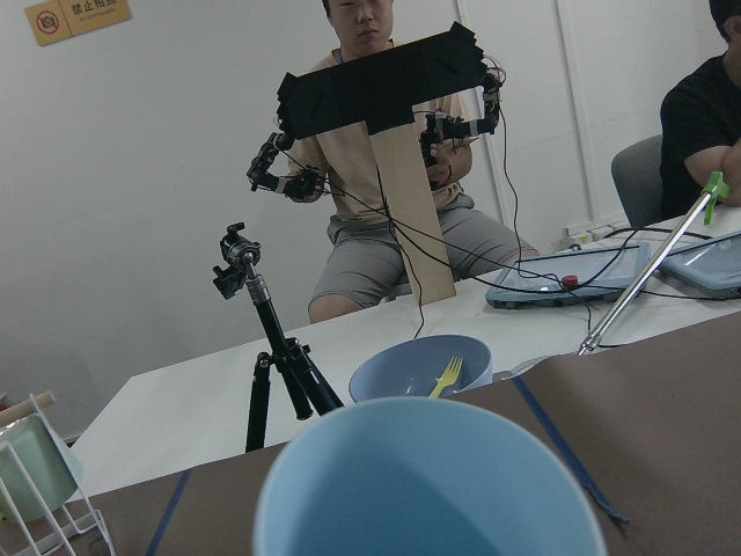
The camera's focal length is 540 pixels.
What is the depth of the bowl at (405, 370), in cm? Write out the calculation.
Real size ~ 19.0 cm
Opposite edges: (356, 370), (491, 363)
Apparent size = sqrt((491 - 356)**2 + (370 - 363)**2) = 135 px
Distance from the camera = focal length * real size / apparent size = 540 * 19.0 / 135 = 76.0 cm
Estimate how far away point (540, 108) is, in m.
2.426
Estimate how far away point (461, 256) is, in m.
1.454
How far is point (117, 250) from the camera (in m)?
2.409
